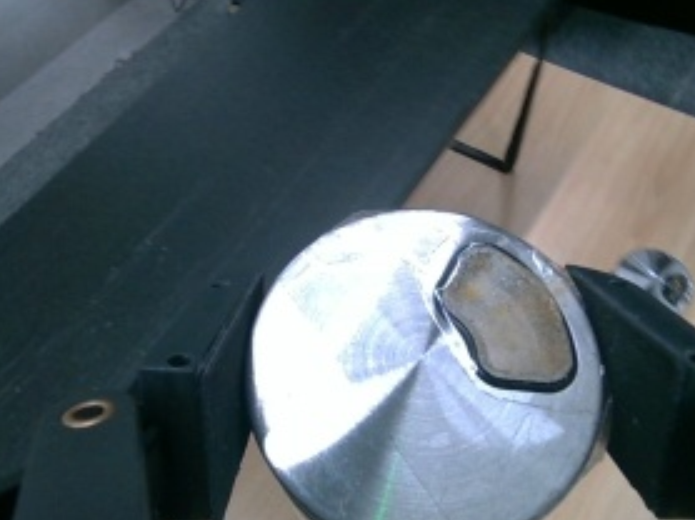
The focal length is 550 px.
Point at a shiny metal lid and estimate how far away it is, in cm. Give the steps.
Pixel: (428, 381)
Endpoints: (251, 387), (603, 387)
Span in the image = 603 - 251 = 352 px
Physical span ~ 5.6 cm
Depth = focal length * physical span / span in the image = 550 * 5.6 / 352 = 8.8 cm
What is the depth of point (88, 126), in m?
1.74
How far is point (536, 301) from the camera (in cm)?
9.0
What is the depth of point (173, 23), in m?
1.95
